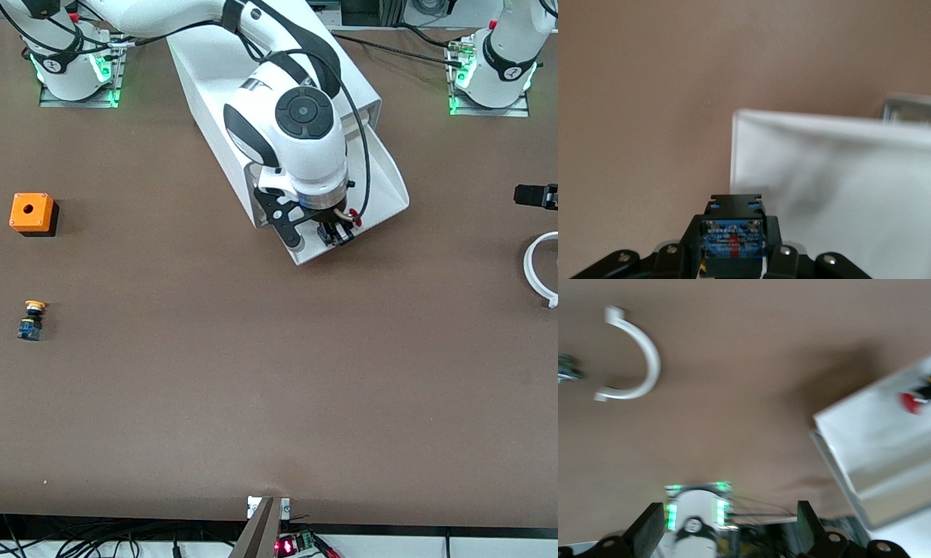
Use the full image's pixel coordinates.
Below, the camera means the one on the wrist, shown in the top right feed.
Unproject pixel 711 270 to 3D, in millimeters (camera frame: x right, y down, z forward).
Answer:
(-18, 71, 139)

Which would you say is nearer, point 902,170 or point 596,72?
point 902,170

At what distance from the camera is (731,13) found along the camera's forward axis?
306 mm

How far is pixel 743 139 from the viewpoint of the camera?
0.697ft

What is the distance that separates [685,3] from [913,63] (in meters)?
0.28

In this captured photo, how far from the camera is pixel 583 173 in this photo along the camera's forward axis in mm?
388

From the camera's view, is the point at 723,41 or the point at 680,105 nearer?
the point at 723,41

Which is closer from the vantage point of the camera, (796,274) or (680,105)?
(796,274)

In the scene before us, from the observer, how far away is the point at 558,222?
41.7 centimetres

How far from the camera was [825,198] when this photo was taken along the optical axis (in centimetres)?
20.4

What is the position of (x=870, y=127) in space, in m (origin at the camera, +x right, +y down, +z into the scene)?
(0.091, -0.009, 0.179)

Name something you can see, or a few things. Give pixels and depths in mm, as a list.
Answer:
- white drawer (856,190): 195 mm

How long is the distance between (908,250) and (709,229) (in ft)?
0.55

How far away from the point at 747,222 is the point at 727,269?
2.8 centimetres

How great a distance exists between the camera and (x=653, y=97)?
1.131 feet

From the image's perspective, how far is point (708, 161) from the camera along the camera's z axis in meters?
0.36

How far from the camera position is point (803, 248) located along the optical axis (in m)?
0.20

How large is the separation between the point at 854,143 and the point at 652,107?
266 mm
